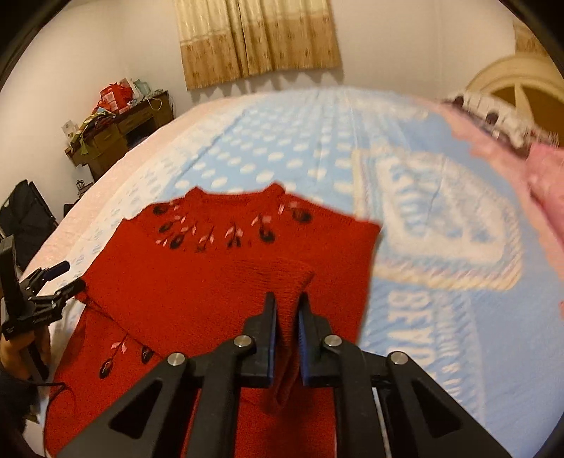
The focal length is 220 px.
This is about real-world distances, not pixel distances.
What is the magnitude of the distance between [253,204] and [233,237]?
0.207 ft

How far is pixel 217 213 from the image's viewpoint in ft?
1.01

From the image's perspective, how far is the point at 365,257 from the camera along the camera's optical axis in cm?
20.6

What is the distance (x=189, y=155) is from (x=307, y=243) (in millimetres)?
445

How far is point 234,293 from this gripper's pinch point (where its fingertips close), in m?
0.07

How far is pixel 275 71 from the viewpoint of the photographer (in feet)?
5.12

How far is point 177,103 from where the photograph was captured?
188.1 cm

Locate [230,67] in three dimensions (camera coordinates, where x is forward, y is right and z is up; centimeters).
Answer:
(150.4, -51.5, 166.4)

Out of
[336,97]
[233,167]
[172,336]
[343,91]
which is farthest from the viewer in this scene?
[343,91]

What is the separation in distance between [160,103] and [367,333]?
2.62 meters

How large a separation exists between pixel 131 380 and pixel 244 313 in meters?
0.14

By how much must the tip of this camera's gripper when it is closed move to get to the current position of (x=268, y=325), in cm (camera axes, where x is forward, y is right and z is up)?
(-4.3, -0.8, 0.2)

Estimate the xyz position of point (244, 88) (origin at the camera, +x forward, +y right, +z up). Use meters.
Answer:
(1.731, -0.399, 1.525)

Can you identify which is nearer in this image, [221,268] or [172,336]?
[172,336]

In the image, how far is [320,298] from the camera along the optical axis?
0.18m

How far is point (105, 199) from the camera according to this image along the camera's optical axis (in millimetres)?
451

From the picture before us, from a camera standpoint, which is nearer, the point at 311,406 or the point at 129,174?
the point at 311,406

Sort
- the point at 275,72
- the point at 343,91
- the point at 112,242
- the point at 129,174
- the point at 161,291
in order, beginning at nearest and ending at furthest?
the point at 161,291
the point at 112,242
the point at 129,174
the point at 343,91
the point at 275,72

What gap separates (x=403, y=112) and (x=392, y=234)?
0.60 meters

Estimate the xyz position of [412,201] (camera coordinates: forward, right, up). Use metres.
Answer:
(0.274, 0.187, 0.059)

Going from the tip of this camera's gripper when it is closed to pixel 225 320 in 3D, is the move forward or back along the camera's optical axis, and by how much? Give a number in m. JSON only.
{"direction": "forward", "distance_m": 0.039}

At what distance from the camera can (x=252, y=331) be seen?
84 mm

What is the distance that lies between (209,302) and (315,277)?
100mm

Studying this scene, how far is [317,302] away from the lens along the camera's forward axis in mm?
176

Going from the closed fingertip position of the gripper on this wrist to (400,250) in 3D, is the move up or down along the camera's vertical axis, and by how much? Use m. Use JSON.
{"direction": "up", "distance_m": 0.027}

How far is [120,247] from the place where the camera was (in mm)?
270
